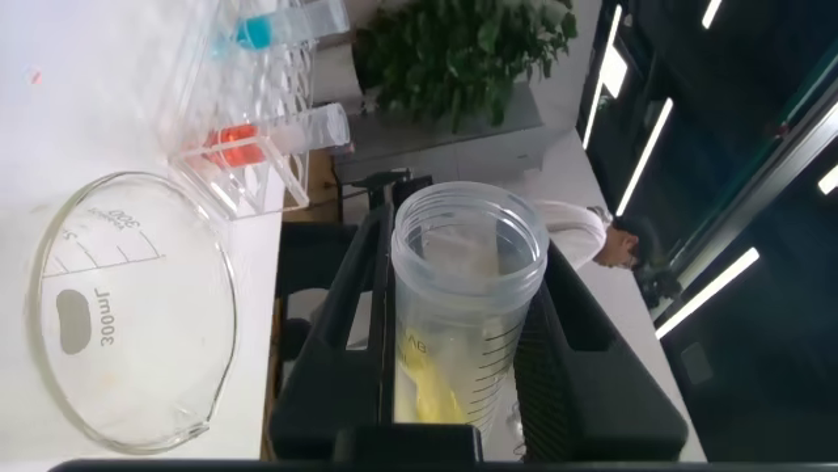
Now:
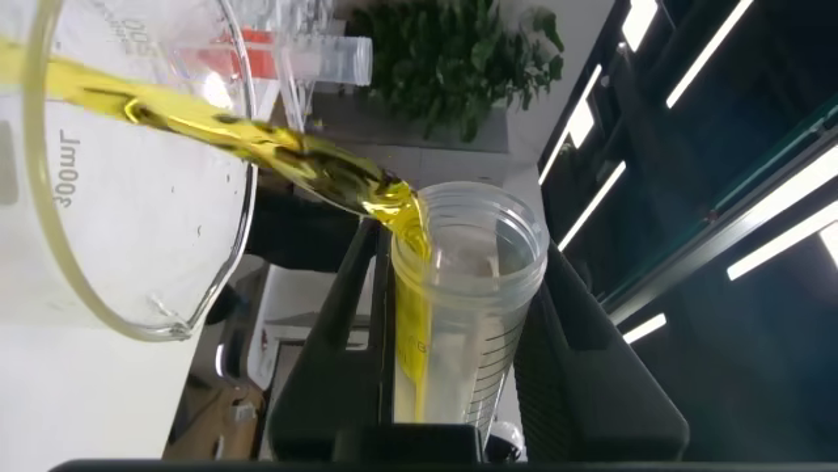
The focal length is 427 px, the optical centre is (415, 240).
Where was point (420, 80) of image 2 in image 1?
[435, 79]
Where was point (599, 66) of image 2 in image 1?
[618, 6]
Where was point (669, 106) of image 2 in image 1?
[707, 25]
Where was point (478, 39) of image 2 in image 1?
[482, 22]
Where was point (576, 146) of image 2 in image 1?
[614, 96]
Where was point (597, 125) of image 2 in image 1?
[632, 67]
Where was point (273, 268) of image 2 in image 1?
hidden
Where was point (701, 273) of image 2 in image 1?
[787, 194]
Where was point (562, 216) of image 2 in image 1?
[616, 173]
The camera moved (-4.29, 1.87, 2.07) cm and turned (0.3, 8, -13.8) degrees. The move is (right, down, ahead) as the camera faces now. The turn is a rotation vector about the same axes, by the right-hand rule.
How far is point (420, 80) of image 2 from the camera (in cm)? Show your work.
Same point in image 1: (435, 79)
Lens distortion: small
With the camera's turn undone = (435, 79) rotated by (-0.3, -8, 13.8) degrees = (413, 84)
Shift in x = 413 - 420 = -7 px, too small to triangulate
Depth ≈ 282.5 cm
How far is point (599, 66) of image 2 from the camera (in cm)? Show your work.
Same point in image 1: (618, 6)
Lens distortion: small
With the camera's turn undone = (618, 6) rotated by (-0.3, -8, 13.8) degrees = (594, 68)
Shift in x = 594 - 599 = -5 px, too small to triangulate
Depth ≈ 518.6 cm
